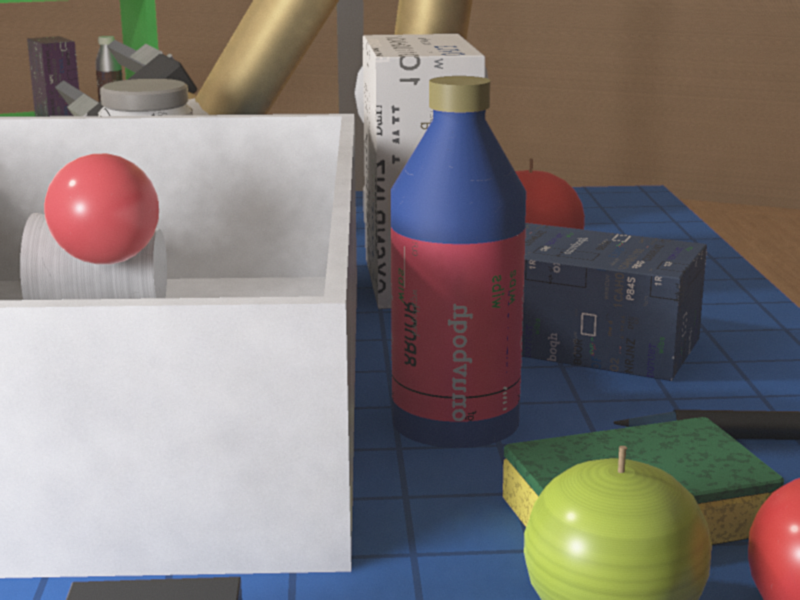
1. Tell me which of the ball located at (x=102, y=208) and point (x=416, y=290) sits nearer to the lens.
point (x=416, y=290)
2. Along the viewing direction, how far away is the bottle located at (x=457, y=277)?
59.2 cm
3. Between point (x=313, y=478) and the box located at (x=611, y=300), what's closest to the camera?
point (x=313, y=478)
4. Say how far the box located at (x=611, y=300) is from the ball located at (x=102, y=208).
29.8 cm
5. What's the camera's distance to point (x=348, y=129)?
79.9 cm
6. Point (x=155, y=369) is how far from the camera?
48.0 cm
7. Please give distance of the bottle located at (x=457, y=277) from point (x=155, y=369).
17.2 cm
